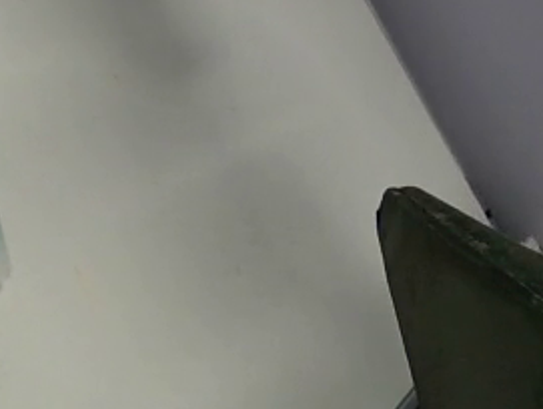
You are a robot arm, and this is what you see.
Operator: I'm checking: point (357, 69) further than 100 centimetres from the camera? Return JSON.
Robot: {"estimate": false}
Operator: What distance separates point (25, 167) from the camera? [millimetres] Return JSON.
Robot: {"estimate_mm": 409}
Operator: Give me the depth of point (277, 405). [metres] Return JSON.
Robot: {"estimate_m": 0.492}
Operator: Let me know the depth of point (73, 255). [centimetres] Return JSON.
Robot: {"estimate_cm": 41.4}
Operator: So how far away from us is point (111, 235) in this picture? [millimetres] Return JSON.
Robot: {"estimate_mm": 439}
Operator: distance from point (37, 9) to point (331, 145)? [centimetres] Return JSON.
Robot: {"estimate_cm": 27.7}
